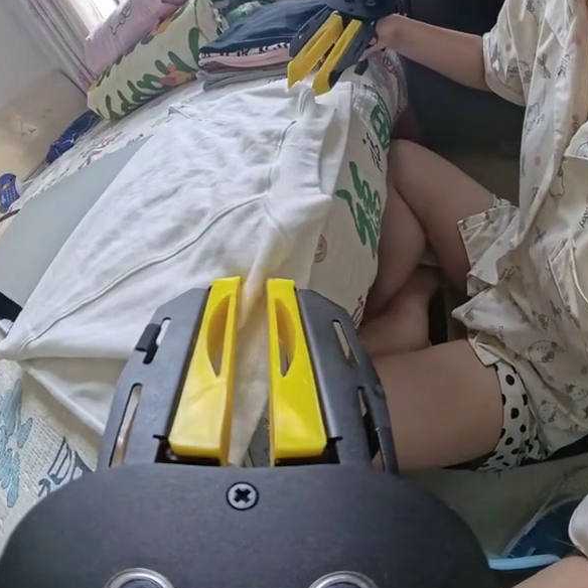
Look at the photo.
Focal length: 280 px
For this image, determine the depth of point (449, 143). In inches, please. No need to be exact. 44
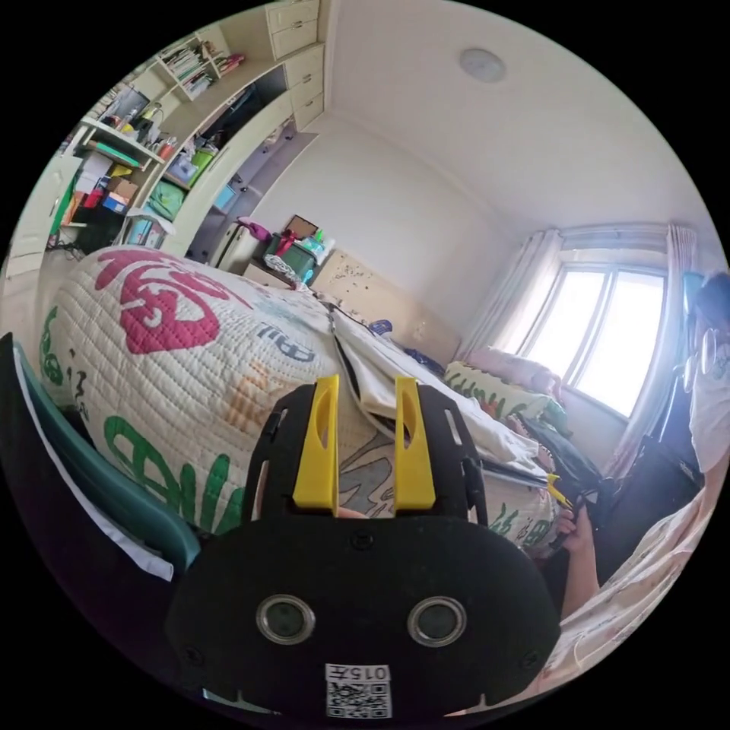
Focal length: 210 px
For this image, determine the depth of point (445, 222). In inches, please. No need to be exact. 111
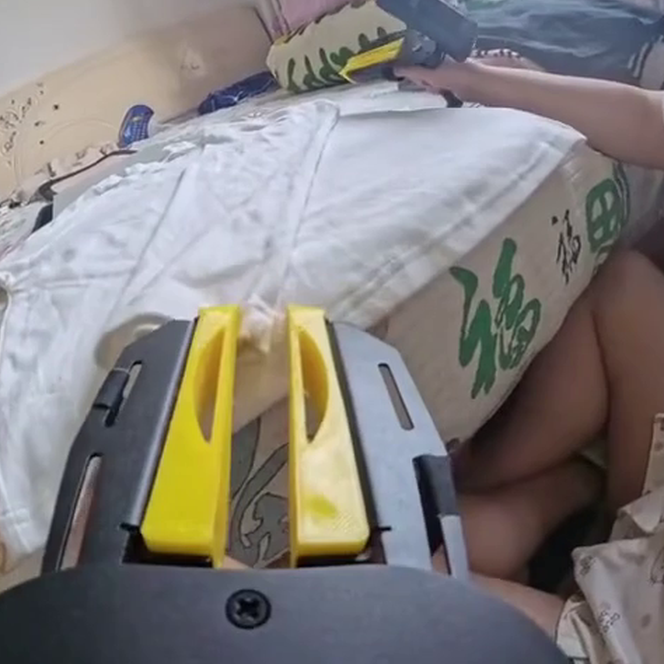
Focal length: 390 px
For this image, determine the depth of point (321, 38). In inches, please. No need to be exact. 57
